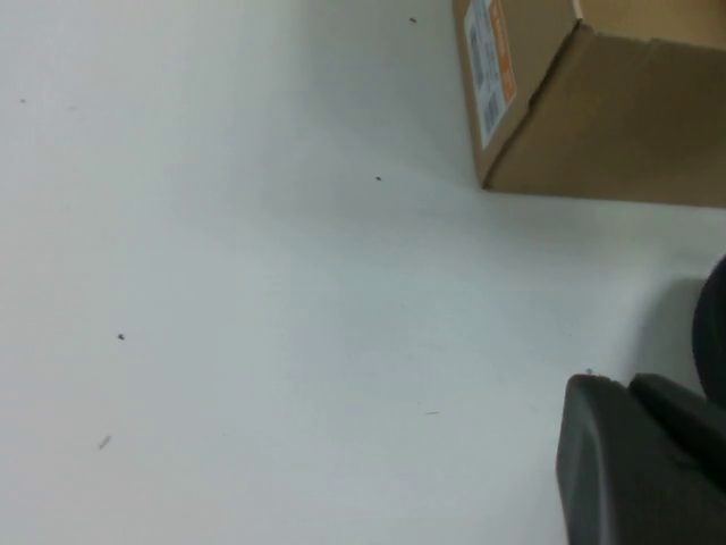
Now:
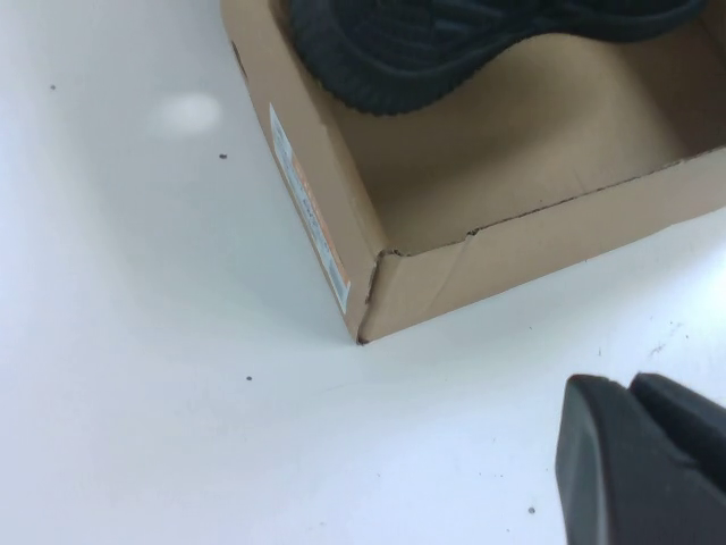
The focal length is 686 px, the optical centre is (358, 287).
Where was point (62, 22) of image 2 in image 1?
out of view
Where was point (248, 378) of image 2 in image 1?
[379, 179]
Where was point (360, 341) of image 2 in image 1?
[485, 186]
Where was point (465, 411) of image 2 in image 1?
[560, 274]
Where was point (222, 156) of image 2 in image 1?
[412, 19]
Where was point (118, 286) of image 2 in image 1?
[295, 73]
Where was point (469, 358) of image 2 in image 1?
[576, 237]
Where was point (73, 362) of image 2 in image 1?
[239, 110]
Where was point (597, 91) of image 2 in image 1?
out of view
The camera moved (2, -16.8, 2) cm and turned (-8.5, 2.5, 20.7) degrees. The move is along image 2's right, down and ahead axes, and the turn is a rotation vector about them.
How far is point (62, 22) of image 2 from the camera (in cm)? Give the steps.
In image 1: out of view, so can't triangulate
Depth ~ 44.9 cm
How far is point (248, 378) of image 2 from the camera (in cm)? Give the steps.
In image 1: (379, 179)
Lens distortion: small
With the camera's turn undone = (379, 179) rotated by (8.5, -2.5, -20.7) degrees = (290, 78)
Shift in y = 78 - 378 = -300 px
Pixels from centre = 78 - 287 = -209 px
Depth = (focal length * move down - pixels from centre * move ahead) / shift = (686 * (-16.8) - (-209) * 2) / (-300) = (-11524.8 - (-418)) / (-300) = -11106.8 / (-300) = 37.0 cm
